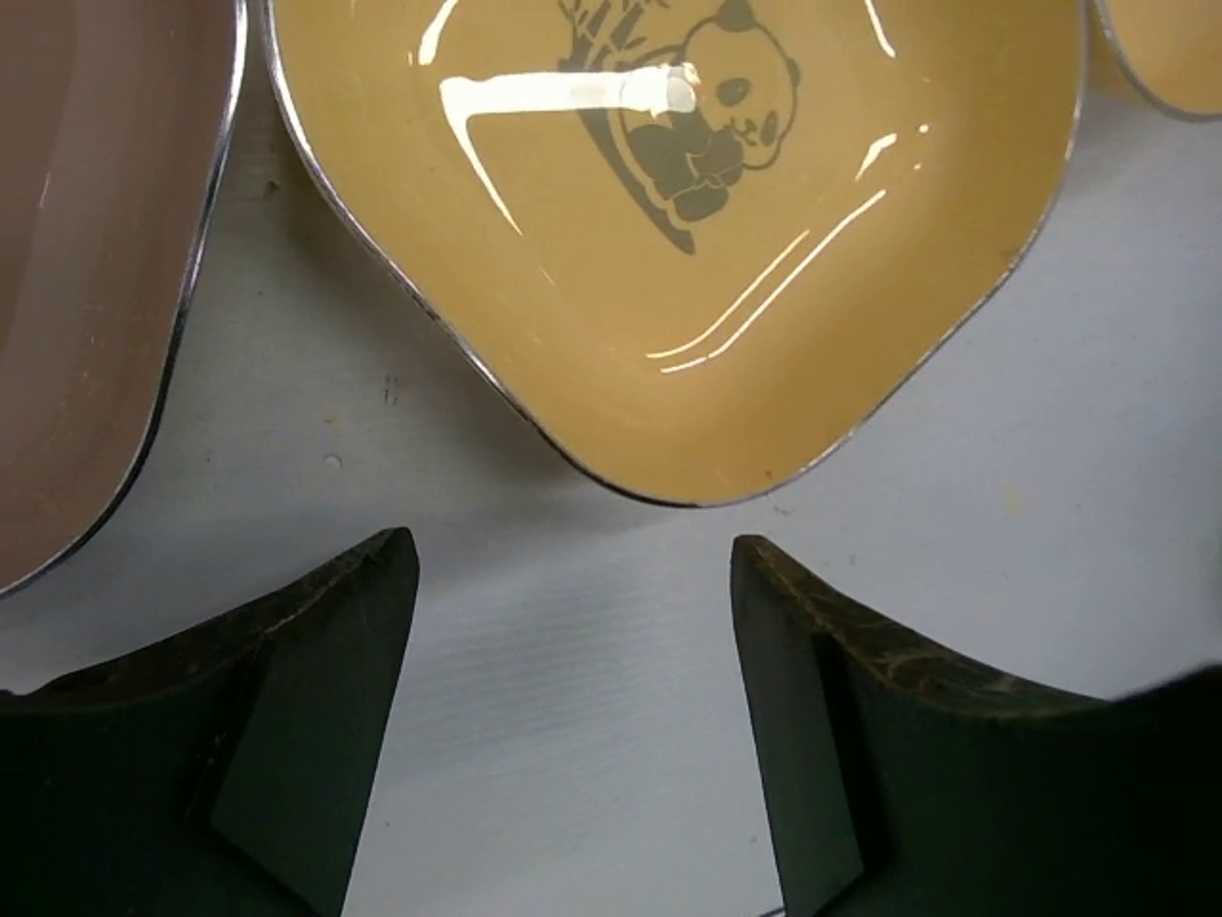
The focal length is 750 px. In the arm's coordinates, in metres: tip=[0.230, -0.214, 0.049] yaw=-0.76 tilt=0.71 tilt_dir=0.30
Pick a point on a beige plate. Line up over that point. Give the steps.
Beige plate: pixel (694, 291)
Spot straight below the gripper: (519, 498)
Offset right in the image ~ 0.042 m
Offset up in the image ~ 0.048 m
Image right, in the arm's axes = (cos(yaw), sin(yaw)) = (cos(-0.76), sin(-0.76)) = (0.725, -0.689)
Image up, in the arm's axes = (-sin(yaw), cos(yaw)) = (0.689, 0.725)
Move = offset right * image right + offset up * image up = 0.042 * (0.725, -0.689) + 0.048 * (0.689, 0.725) = (0.064, 0.006) m
New position = tip + move = (0.230, -0.214) + (0.064, 0.006) = (0.294, -0.208) m
Length of the move = sqrt(0.064**2 + 0.006**2) = 0.064 m
Lined up before the move (within 0.02 m)? 0.064 >= 0.02, so no
